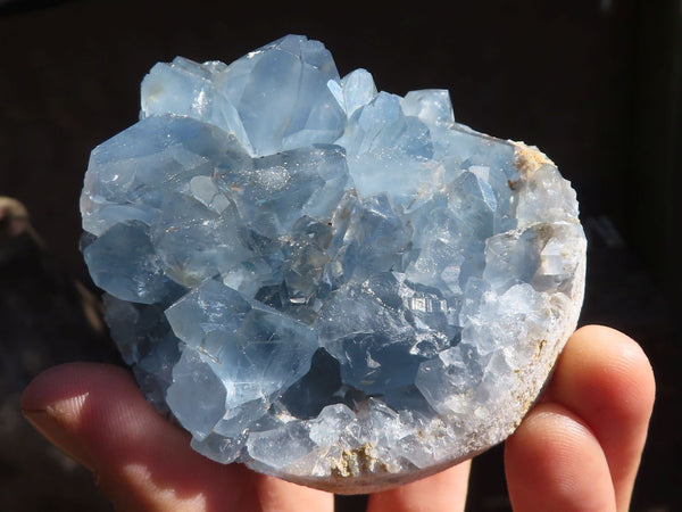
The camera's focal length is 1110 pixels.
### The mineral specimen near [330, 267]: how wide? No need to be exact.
3 in

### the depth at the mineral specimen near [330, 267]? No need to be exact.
Somewhere near 7 in.

